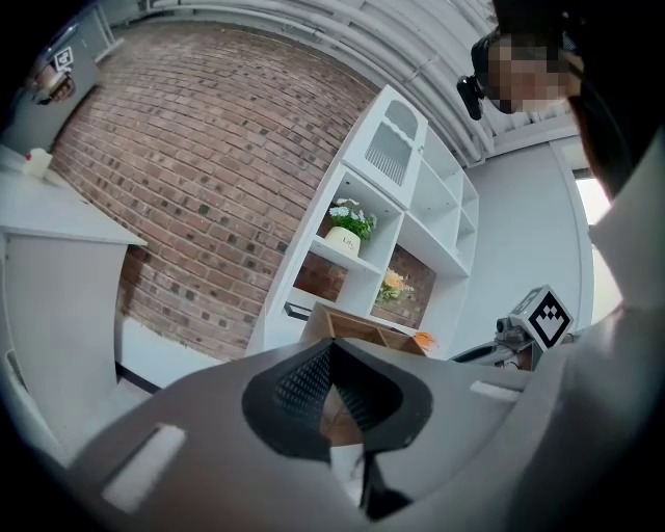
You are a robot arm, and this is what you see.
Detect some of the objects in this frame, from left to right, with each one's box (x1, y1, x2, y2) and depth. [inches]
- white shelf cabinet: [248, 87, 479, 358], 34.0 in
- white flower pot: [325, 227, 361, 257], 19.4 in
- yellow flower bouquet: [377, 269, 414, 302], 22.3 in
- orange flower: [414, 332, 436, 351], 31.1 in

